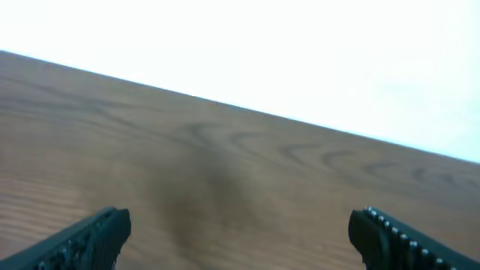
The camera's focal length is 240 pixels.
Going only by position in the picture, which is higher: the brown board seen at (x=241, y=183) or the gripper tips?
The brown board seen at (x=241, y=183)
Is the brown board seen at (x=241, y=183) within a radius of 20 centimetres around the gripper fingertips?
No
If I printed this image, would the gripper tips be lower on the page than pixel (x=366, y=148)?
Yes
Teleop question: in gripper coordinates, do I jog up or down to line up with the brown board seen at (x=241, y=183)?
Down
